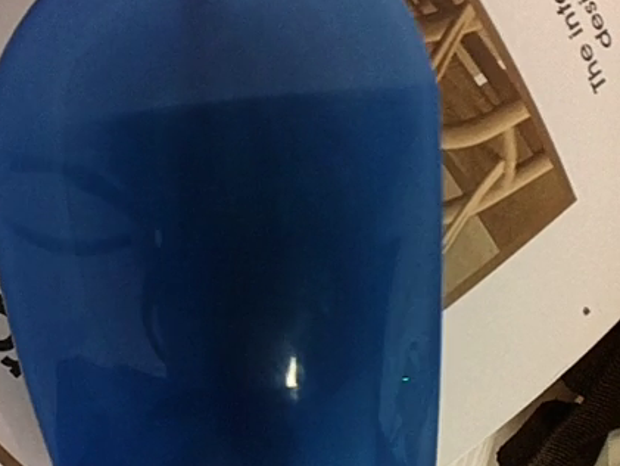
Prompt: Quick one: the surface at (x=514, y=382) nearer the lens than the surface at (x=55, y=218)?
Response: Nope

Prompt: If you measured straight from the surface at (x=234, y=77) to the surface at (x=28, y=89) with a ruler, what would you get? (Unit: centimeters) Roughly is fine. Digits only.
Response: 3

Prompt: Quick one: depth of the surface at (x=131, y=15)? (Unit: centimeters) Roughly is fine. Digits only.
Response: 7

